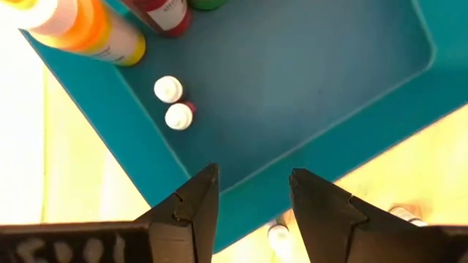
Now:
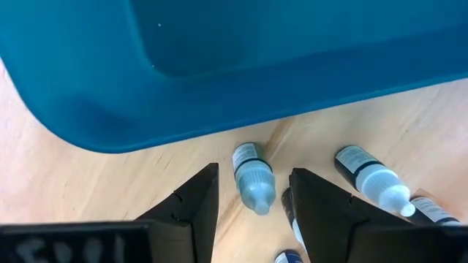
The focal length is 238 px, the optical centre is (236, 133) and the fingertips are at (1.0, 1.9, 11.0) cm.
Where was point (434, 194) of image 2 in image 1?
[408, 203]
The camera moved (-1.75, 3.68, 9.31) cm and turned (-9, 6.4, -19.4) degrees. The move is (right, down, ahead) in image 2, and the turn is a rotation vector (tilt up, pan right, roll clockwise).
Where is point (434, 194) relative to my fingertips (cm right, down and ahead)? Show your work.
In image 1: (408, 203)
Lens distortion: small
Corrected for the turn = (408, 203) rotated by (9, -6.4, 19.4) degrees = (341, 204)
Parallax in x = 341 − 434 = -93 px
Pixels from centre = 341 − 236 = 105 px
Depth = (focal length × move right − pixels from centre × move ahead) ÷ parallax = (238 × (-1.75) − 105 × 9.31) ÷ (-93) = (-416.5 − 977.55) ÷ (-93) = -1394.05 ÷ (-93) = 15.0 cm
Right of the camera ≈ 12.8 cm
Down from the camera ≈ 3.9 cm
Offset = (right, down, depth) − fingertips = (12.8, 3.9, 15.0) − (1.0, 1.9, 11.0) = (11.8, 2.0, 4.0) cm
Between the fingers? no
